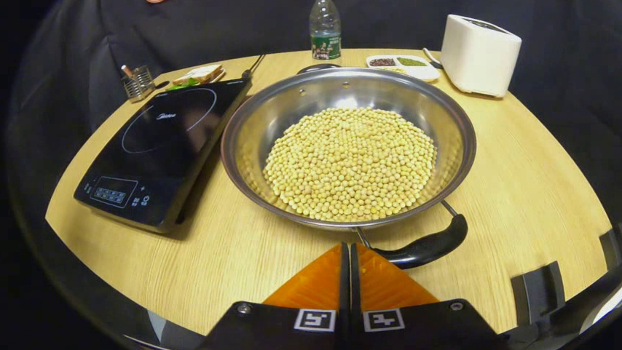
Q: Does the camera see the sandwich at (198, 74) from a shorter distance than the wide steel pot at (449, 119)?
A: Nope.
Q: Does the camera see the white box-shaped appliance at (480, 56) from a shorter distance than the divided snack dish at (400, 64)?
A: Yep.
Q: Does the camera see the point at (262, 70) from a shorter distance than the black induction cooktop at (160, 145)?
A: Nope.
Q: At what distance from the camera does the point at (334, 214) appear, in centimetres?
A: That's 21 centimetres.
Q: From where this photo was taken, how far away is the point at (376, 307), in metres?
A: 0.08 metres from the camera.
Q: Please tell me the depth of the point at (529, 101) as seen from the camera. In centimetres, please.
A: Around 51 centimetres.
